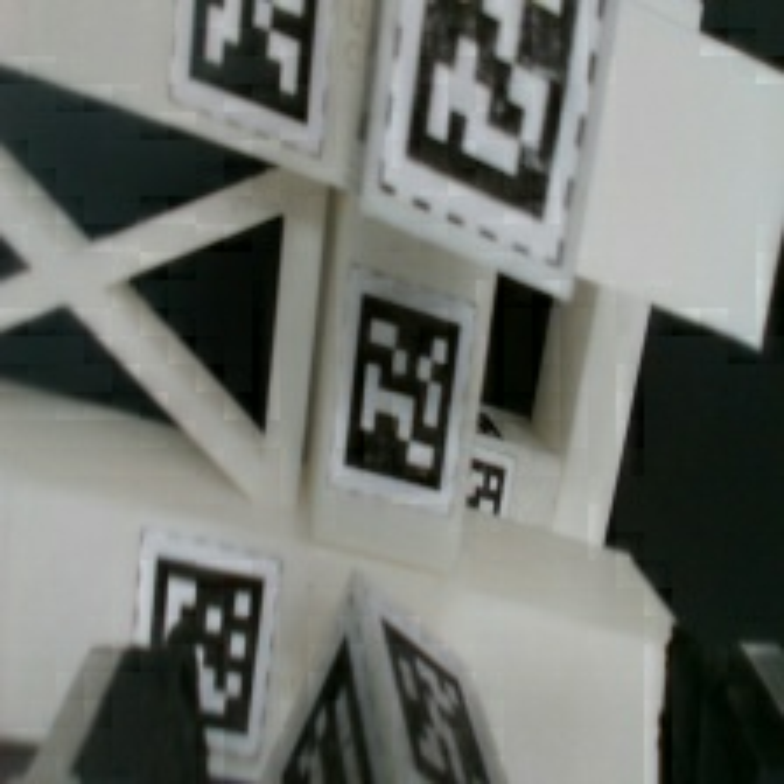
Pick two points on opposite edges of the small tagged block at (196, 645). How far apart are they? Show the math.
Real size ≈ 2.4 cm
Edge pixels: (137, 641), (269, 652)
Size in pixels = sqrt((269 - 137)^2 + (652 - 641)^2) = 132 px
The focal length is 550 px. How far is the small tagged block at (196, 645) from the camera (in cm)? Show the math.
Depth = focal length * real size / size in pixels = 550 * 2.4 / 132 = 10.0 cm
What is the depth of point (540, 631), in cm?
11.6
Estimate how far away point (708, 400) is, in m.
0.227
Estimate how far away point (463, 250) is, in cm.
7.1
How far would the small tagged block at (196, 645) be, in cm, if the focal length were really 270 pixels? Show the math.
Depth = focal length * real size / size in pixels = 270 * 2.4 / 132 = 4.9 cm
